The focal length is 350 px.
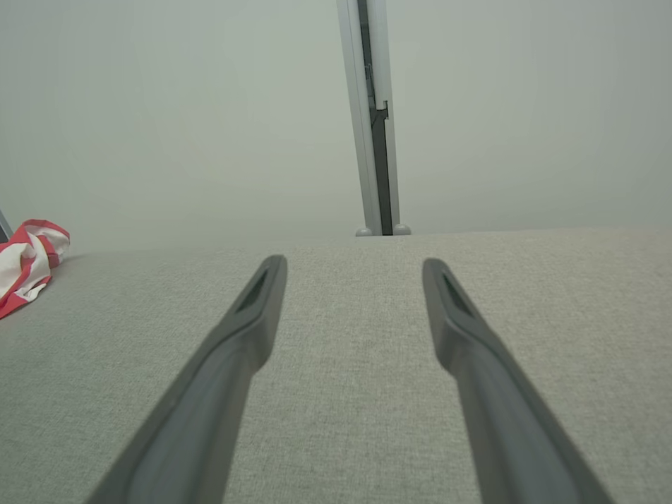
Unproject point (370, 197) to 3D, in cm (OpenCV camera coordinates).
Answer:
(7.7, -11.9, 75.1)

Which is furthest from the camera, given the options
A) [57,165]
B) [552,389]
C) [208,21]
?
[57,165]

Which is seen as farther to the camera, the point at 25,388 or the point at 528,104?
the point at 528,104

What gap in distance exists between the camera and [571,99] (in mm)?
591

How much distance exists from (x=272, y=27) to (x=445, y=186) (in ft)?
1.429

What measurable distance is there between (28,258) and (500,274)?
59.0 centimetres

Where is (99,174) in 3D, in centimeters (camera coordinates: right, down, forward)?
(-55.9, -18.3, 86.5)

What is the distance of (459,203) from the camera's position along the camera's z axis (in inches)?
28.17

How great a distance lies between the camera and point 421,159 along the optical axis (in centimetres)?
69.5

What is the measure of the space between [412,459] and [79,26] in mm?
955

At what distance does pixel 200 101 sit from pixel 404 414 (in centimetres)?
74.0

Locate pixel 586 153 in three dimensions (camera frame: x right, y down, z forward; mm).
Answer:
(468, -186, 620)

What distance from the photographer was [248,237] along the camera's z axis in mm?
851

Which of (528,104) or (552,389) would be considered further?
(528,104)

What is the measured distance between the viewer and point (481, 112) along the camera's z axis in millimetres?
635

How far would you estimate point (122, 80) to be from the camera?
75.3cm

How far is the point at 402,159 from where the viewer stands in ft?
2.314

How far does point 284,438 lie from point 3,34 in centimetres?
104.2

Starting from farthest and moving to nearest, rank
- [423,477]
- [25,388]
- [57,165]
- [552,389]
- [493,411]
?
[57,165]
[25,388]
[552,389]
[423,477]
[493,411]

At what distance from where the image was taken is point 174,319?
0.337 metres

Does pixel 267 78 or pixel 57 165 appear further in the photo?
pixel 57 165

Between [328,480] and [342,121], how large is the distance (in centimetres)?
64.0

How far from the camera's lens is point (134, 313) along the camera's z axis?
36.0 centimetres
